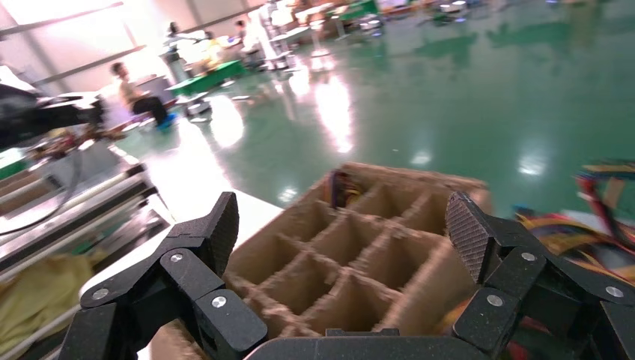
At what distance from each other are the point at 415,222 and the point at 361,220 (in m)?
0.080

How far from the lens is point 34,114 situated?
33.7 cm

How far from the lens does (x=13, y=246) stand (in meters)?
1.146

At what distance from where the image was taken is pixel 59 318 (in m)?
1.288

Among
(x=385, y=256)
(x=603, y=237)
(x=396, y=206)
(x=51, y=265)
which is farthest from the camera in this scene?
(x=51, y=265)

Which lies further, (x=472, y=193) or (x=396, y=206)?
(x=396, y=206)

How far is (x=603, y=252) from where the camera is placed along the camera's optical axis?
33.0cm

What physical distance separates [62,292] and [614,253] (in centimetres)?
173.0

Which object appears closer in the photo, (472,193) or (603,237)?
(603,237)

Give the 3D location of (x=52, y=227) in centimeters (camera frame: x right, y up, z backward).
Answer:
(-100.8, -16.6, -121.7)

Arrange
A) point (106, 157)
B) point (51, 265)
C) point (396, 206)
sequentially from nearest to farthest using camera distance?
point (396, 206), point (51, 265), point (106, 157)

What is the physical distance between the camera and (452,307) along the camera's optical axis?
36.1 centimetres

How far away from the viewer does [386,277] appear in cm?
43.9

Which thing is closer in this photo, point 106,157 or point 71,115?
point 71,115

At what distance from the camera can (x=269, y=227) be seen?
0.515 metres

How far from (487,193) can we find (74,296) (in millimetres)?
1617

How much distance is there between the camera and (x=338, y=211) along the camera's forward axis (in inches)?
20.97

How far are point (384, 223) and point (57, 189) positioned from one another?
177.9 centimetres

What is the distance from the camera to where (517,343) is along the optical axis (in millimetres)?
282

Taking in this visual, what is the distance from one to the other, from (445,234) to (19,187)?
2.033 m

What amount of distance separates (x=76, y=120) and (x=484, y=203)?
0.477m

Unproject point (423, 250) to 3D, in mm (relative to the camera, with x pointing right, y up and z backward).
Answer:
(135, -88, -425)

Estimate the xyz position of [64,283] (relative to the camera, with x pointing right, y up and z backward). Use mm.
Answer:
(-1061, -416, -1341)
